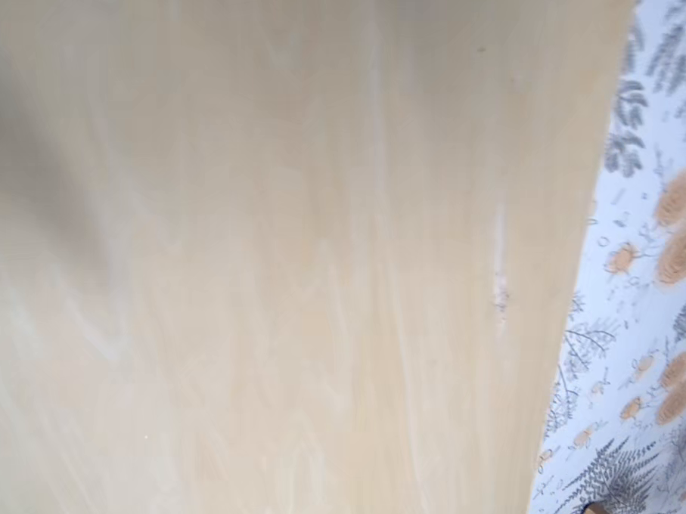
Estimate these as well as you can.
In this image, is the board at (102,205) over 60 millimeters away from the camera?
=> Yes.
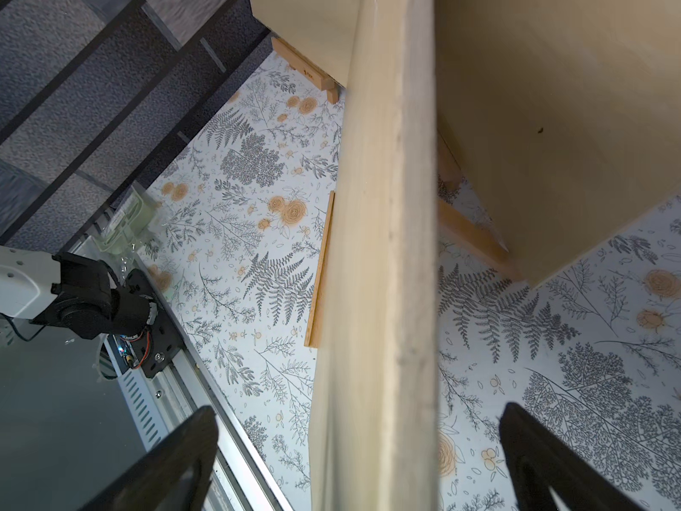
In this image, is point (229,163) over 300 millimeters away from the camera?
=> Yes.
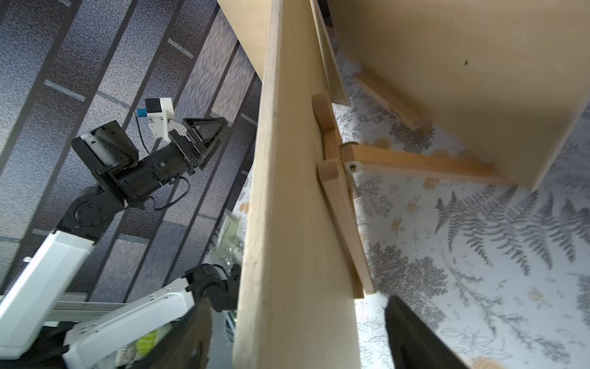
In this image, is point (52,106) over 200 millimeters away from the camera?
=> Yes.
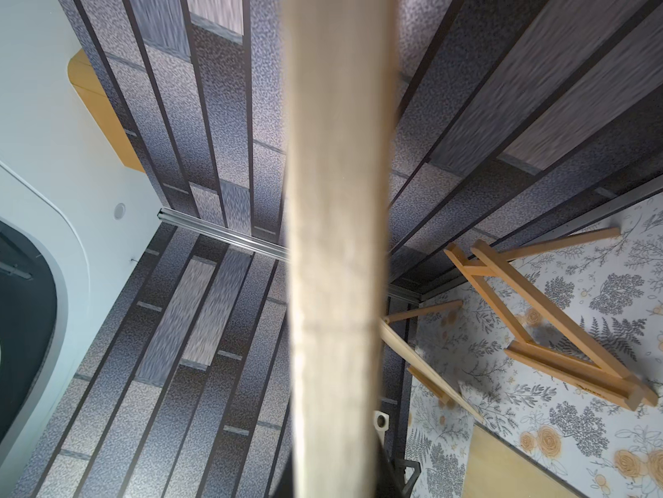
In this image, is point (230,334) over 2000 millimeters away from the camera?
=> No.
